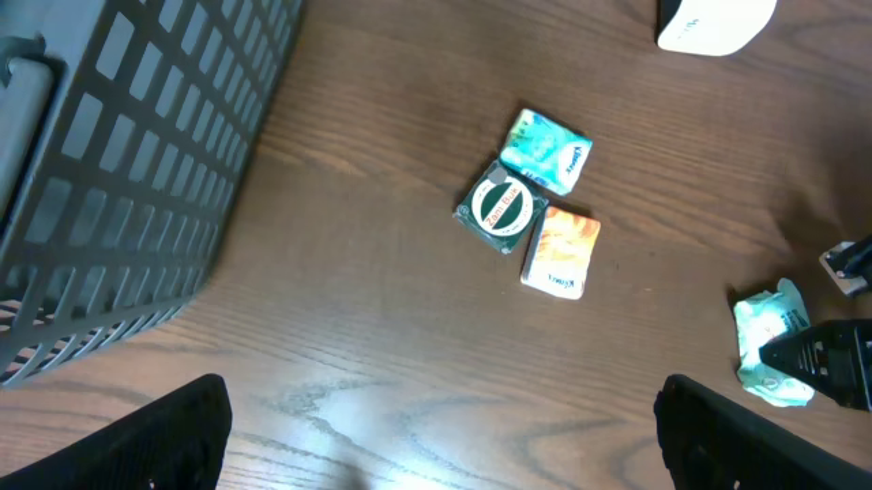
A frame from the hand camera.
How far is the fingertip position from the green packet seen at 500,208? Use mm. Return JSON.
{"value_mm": 317}
